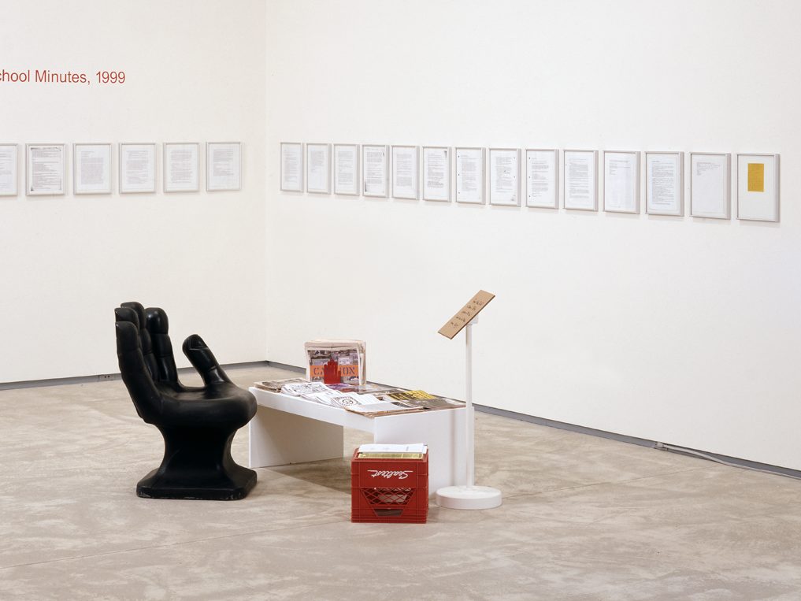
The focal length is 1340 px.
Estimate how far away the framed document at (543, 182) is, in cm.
896.9
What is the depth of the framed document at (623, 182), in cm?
843.8
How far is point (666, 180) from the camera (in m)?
8.180
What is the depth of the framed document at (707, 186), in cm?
790.2
